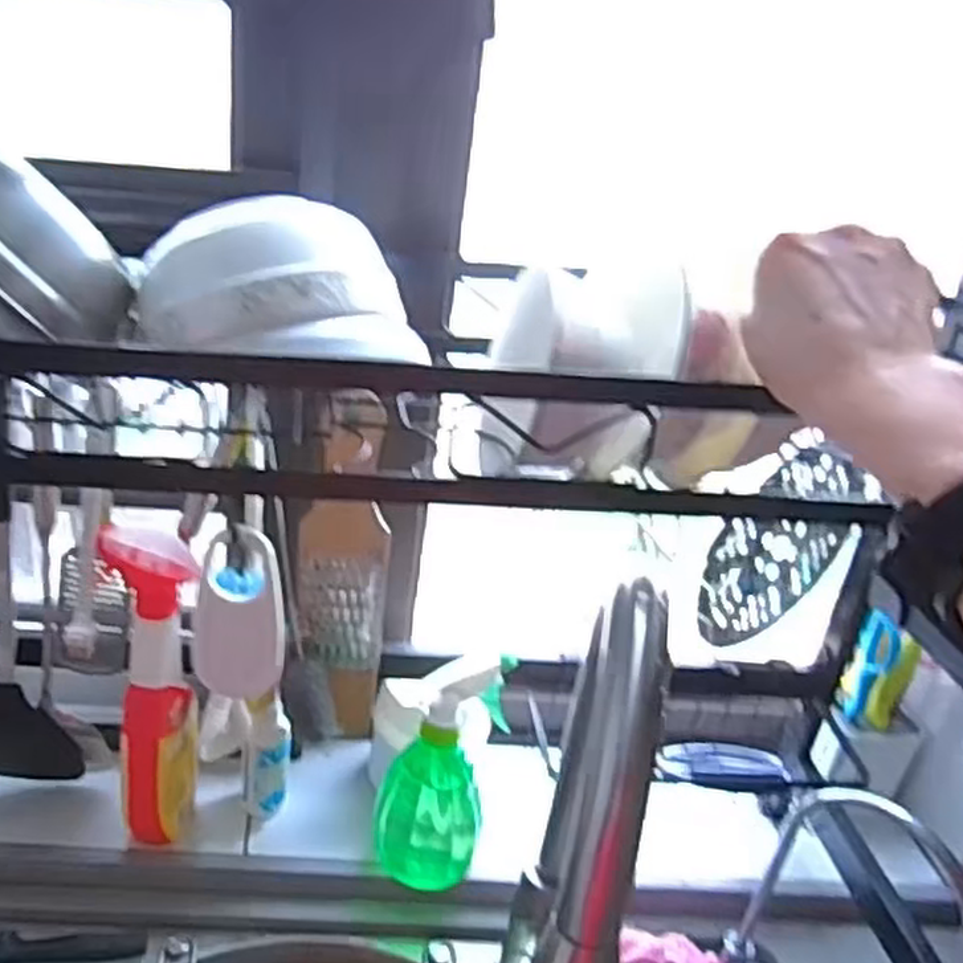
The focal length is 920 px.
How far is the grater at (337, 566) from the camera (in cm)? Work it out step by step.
Opposite edges: (345, 394), (343, 739)
Real size ≈ 26.4 cm
Size in the image = √((345 - 343)² + (739 - 394)²) = 345 px
Distance from the camera = focal length × real size / size in the image = 920 × 26.4 / 345 = 70.4 cm
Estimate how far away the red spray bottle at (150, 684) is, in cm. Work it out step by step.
Opposite edges: (148, 528), (146, 848)
Real size ≈ 25.0 cm
Size in the image = √((148 - 146)² + (848 - 528)²) = 320 px
Distance from the camera = focal length × real size / size in the image = 920 × 25.0 / 320 = 71.9 cm
